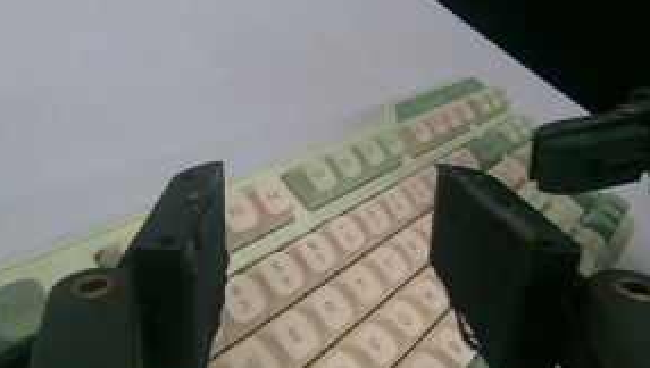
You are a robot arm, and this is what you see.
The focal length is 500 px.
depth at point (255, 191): 0.182 m
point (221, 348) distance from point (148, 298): 0.077 m
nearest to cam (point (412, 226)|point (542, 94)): point (412, 226)
